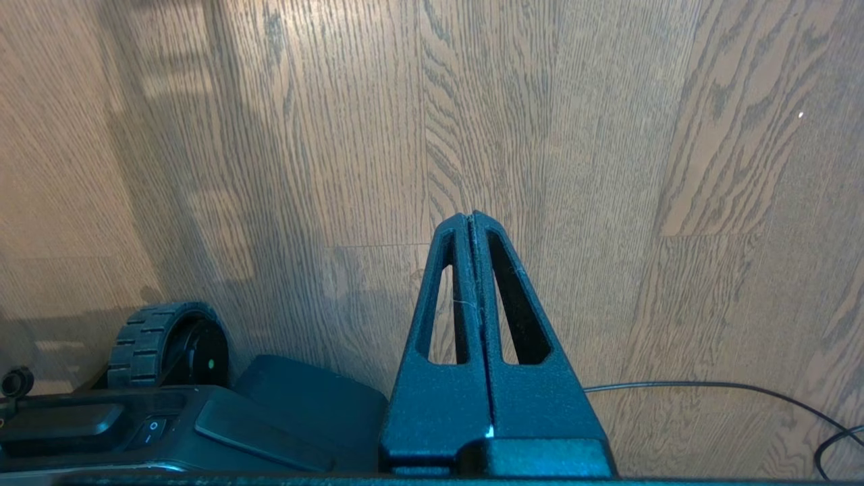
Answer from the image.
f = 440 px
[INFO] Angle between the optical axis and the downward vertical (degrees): 27°
